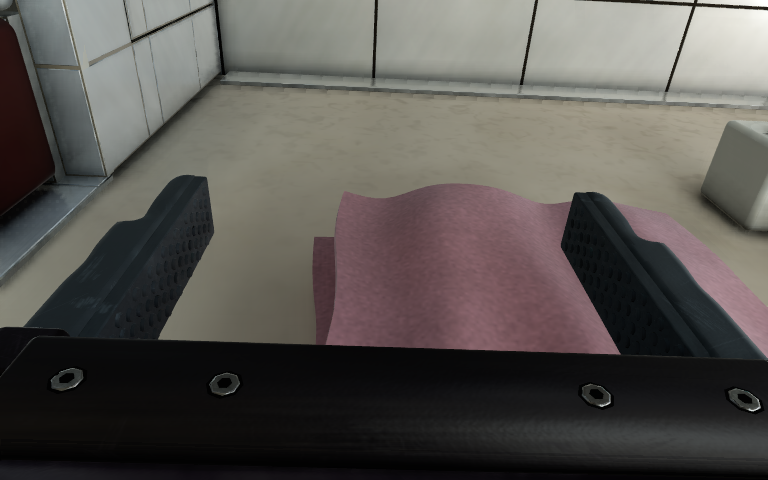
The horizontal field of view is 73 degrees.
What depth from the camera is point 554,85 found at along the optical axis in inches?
45.15

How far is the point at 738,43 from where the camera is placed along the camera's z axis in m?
1.10

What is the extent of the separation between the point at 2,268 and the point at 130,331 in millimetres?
474

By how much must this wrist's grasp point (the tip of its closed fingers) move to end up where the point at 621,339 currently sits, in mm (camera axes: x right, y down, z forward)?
(56, 33, -37)

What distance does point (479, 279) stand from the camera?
33.1cm

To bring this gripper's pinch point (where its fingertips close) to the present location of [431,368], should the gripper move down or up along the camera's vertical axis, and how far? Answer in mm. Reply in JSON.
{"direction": "down", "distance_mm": 27}

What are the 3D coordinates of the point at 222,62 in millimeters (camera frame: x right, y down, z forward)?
(-345, -379, 1117)

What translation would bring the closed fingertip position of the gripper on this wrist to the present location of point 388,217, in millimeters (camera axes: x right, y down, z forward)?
(1, -9, 255)

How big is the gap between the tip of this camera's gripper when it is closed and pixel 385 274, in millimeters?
186

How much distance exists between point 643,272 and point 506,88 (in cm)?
106.3

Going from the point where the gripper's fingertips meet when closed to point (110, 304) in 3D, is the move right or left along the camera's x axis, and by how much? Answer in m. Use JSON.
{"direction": "left", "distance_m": 0.056}

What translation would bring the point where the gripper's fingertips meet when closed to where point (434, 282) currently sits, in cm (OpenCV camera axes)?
(2.9, 3.5, 16.3)

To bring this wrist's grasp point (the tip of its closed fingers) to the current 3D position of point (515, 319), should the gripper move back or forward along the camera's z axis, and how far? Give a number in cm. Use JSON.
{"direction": "forward", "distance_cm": 14.0}

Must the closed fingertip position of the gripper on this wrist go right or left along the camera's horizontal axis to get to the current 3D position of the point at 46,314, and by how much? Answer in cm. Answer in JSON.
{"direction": "left", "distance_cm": 6.6}

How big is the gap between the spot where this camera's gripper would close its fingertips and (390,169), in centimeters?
57.9

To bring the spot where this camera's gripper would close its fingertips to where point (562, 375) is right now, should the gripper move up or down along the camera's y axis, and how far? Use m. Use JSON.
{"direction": "down", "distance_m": 0.028}

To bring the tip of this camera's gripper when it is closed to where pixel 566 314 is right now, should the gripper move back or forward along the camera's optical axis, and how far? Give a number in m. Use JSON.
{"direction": "forward", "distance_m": 0.137}

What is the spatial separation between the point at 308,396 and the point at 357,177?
647 mm

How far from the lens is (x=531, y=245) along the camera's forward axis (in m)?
0.37

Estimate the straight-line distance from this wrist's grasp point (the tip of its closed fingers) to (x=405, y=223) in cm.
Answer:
23.3
